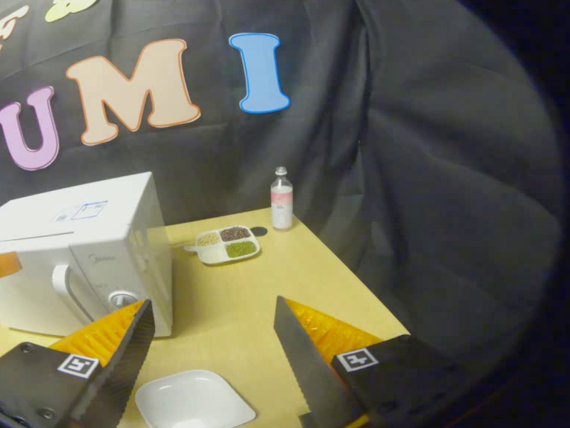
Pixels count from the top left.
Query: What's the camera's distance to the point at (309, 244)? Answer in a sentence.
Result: In camera coordinates, the point at (309, 244) has a depth of 61.8 centimetres.
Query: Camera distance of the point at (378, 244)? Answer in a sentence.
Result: From the viewpoint of this photo, the point at (378, 244) is 95.3 centimetres away.
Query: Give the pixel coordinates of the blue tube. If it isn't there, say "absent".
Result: absent
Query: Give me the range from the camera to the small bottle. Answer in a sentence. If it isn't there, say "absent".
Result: The small bottle lies at roughly 62.8 centimetres from the camera.
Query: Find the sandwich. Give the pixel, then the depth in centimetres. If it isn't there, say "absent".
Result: absent
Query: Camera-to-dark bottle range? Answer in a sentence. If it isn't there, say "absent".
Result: absent
